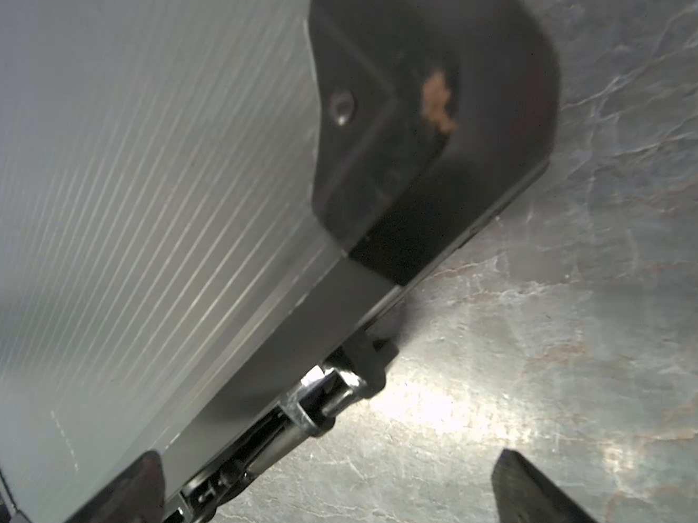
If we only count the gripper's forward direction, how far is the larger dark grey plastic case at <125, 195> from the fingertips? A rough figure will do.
0.04 meters
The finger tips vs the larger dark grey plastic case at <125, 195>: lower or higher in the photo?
lower
